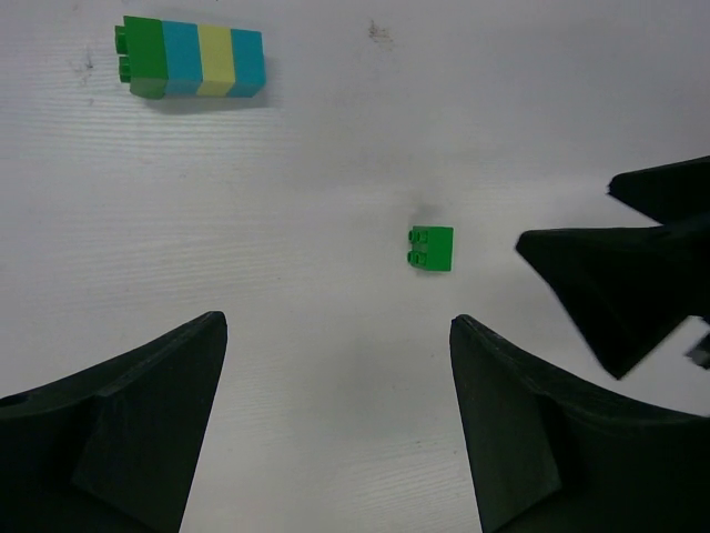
<question>Farther one, the green brick located at (433, 241) or the yellow-green brick located at (215, 39)?</question>
<answer>green brick</answer>
<question>Find the true width of the green brick located at (433, 241). Give it in inches. Number only.</question>
<answer>1.2</answer>
